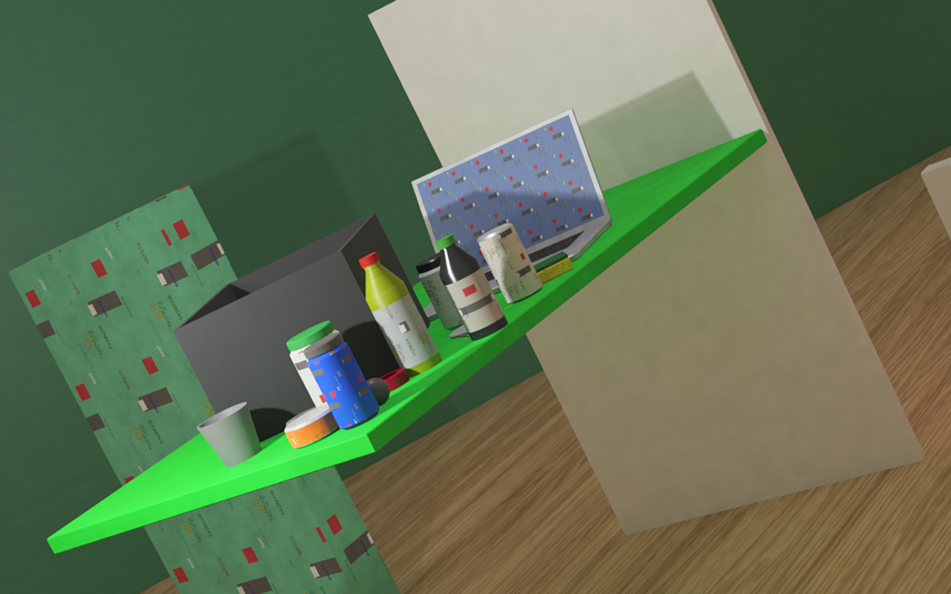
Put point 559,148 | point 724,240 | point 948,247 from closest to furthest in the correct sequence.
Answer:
point 559,148 → point 724,240 → point 948,247

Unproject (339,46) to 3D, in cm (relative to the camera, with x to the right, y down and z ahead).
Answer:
(-45.6, -83.8, 640.0)

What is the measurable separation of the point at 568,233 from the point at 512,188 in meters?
0.144

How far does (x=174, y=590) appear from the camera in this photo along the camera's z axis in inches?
237.93

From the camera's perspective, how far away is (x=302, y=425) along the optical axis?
279.8 cm

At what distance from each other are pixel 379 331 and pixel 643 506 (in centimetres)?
146.6

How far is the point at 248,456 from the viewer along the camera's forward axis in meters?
2.944

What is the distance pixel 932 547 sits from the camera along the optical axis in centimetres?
341.9

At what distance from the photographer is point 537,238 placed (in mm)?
3565

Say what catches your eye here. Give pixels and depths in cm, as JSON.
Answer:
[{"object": "jar", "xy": [341, 382], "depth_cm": 275.4}, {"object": "bottle", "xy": [469, 290], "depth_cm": 297.0}]

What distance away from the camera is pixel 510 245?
3137 mm

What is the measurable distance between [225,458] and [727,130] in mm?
1383

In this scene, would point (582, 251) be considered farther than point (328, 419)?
Yes

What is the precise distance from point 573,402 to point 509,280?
1185mm

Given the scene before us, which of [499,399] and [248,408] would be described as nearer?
[248,408]

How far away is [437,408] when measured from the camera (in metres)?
6.510

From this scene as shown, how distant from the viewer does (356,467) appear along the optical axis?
6440 mm

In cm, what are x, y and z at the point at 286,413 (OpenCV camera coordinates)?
(-29.9, 18.5, 303.1)
